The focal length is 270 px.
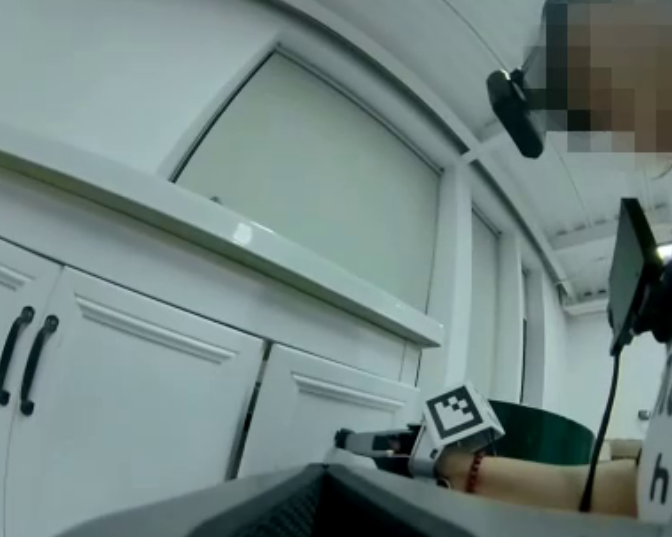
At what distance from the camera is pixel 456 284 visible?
1.61 m

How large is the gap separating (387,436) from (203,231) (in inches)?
13.92

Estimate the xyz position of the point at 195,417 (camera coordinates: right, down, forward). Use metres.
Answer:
(-0.186, 0.187, 0.287)

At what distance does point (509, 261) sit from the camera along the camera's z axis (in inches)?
94.05

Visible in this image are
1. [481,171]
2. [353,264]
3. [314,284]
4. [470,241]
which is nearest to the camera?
[314,284]

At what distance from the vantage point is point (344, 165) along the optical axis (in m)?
1.59

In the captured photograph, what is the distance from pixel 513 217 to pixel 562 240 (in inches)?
33.82

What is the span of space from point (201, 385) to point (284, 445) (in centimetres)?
14.1

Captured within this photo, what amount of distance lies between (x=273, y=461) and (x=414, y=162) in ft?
7.16

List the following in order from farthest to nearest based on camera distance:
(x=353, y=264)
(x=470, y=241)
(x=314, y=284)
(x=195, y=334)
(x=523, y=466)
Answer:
(x=470, y=241) > (x=353, y=264) > (x=314, y=284) > (x=195, y=334) > (x=523, y=466)

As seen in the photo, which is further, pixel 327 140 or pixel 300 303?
pixel 327 140

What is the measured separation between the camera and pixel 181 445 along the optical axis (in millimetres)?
264

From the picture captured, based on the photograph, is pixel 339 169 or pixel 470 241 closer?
pixel 339 169

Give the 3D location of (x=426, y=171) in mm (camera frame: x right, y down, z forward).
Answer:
(713, -800, 2128)

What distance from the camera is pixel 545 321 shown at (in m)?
2.55

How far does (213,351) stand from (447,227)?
1.87 meters

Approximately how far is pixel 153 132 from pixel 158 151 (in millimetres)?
95

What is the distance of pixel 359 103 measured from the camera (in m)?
1.85

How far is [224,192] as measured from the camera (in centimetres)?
112.2

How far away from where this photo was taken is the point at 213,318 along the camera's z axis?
0.34 m

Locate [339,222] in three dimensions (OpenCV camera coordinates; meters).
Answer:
(0.019, -0.243, 1.433)

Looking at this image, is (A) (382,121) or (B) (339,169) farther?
(A) (382,121)

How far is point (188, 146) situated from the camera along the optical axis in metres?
1.04
